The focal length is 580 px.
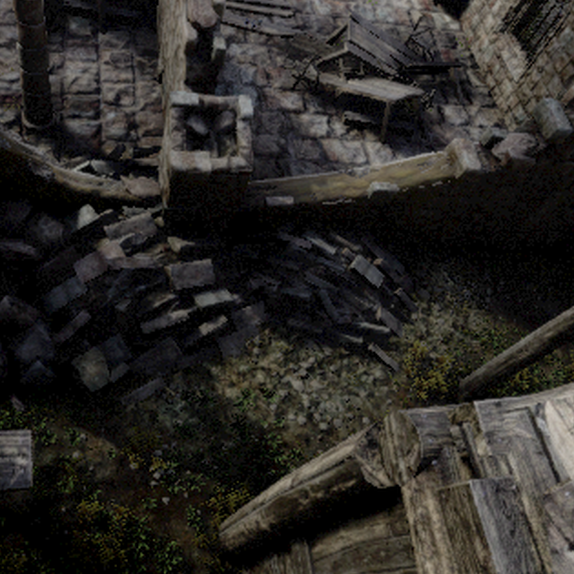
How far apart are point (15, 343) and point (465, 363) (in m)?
8.55

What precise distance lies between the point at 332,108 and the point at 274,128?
1960 mm

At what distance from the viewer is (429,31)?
736 inches

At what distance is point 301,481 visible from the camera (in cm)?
568

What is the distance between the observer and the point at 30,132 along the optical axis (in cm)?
1230

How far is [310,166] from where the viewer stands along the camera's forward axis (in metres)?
14.0

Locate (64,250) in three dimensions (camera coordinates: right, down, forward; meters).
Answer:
(-3.86, -0.62, 9.72)

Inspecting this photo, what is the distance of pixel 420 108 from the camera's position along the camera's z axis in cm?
1554

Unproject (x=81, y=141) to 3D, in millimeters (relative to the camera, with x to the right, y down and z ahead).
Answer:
(-4565, -3179, 12521)

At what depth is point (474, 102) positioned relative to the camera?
17.3 meters

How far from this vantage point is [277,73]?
15.6 m

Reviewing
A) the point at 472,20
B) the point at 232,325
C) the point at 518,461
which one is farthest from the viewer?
the point at 472,20

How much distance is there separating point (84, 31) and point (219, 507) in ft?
39.6

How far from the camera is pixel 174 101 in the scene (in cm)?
980

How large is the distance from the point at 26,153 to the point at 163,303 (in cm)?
339

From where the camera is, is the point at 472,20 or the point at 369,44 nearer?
the point at 369,44

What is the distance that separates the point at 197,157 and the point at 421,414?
661cm

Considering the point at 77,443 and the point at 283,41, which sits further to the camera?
the point at 283,41

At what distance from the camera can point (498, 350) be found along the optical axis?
1256 centimetres

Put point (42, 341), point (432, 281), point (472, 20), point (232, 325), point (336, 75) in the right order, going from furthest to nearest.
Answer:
1. point (472, 20)
2. point (336, 75)
3. point (432, 281)
4. point (232, 325)
5. point (42, 341)

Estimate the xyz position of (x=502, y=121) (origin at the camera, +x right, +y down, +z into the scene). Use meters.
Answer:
(5.86, -4.58, 17.22)

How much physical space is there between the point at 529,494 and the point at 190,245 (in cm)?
769
